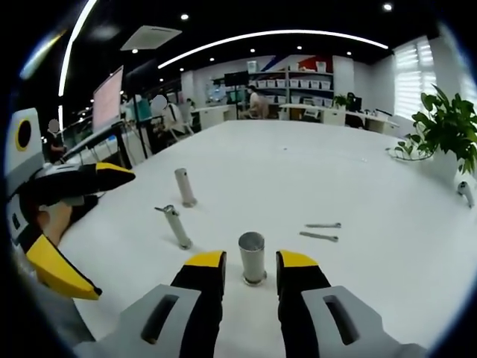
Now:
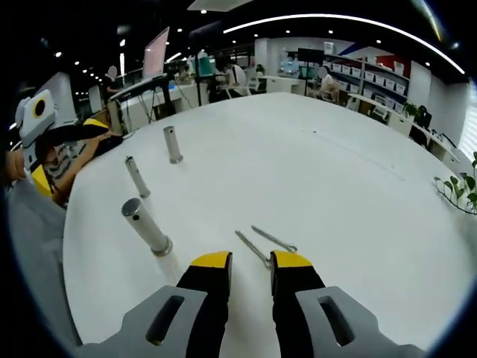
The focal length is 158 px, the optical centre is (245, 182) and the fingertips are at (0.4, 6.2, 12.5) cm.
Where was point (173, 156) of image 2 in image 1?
[187, 200]
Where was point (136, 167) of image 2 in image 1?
[175, 215]
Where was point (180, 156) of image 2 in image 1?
[194, 199]
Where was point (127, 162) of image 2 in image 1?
[168, 211]
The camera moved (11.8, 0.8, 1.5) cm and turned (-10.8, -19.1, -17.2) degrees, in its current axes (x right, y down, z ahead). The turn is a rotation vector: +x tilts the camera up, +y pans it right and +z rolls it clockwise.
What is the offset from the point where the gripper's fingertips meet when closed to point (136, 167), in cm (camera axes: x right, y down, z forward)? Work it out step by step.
Same point in image 1: (175, 215)
Lens distortion: too large to triangulate
Depth ≈ 16.7 cm
Right of the camera ≈ -14.1 cm
Down from the camera ≈ -1.9 cm
From the fingertips = (right, down, depth) - fingertips = (-14.1, -1.9, 16.7) - (0.4, 6.2, 12.5) = (-14.5, -8.1, 4.2) cm
Between the fingers? no
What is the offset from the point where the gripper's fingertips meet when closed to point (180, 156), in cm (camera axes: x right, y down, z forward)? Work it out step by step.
Same point in image 1: (194, 199)
Lens distortion: small
Without the rotation = (194, 199) rotated by (10.8, 19.1, 17.2) degrees = (249, 162)
Disparity in x = 249 - 180 = 69 px
Pixels from centre = 249 - 245 = 4 px
Depth = (focal length × move right - pixels from centre × move ahead) / disparity = (158 × 11.8 - 4 × 1.5) / 69 = (1864.4 - 6) / 69 = 1858.4 / 69 = 26.9 cm
Right of the camera ≈ -11.8 cm
Down from the camera ≈ -4.7 cm
From the fingertips = (right, down, depth) - fingertips = (-11.8, -4.7, 26.9) - (0.4, 6.2, 12.5) = (-12.2, -10.9, 14.4) cm
Between the fingers? no
